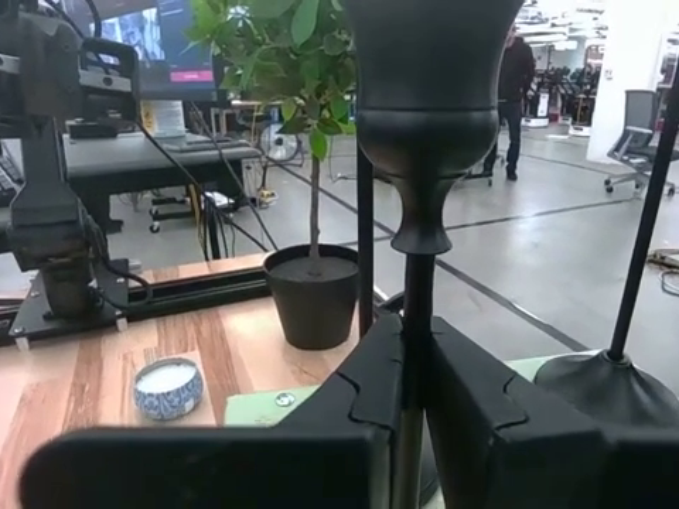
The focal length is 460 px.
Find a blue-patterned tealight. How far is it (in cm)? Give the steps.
Pixel: (167, 379)
Edge pixels: (135, 388), (202, 388)
Apparent size = 202 - 135 = 67 px
Physical size ≈ 6.1 cm
Depth = focal length · physical size / apparent size = 460 · 6.1 / 67 = 41.9 cm
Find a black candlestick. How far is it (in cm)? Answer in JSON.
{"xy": [599, 381], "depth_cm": 21.7}
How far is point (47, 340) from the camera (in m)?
0.560
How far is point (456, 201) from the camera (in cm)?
447.3
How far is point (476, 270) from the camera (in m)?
2.980
